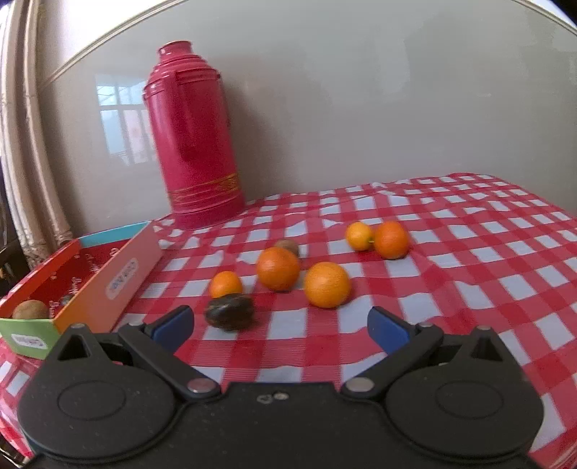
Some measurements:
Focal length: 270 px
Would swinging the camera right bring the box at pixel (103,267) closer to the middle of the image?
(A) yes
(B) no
B
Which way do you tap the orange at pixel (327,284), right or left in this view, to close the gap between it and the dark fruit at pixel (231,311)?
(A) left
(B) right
A
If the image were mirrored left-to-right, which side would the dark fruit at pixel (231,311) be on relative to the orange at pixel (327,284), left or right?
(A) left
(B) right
B
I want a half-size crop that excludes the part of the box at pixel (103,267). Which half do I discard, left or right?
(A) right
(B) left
B
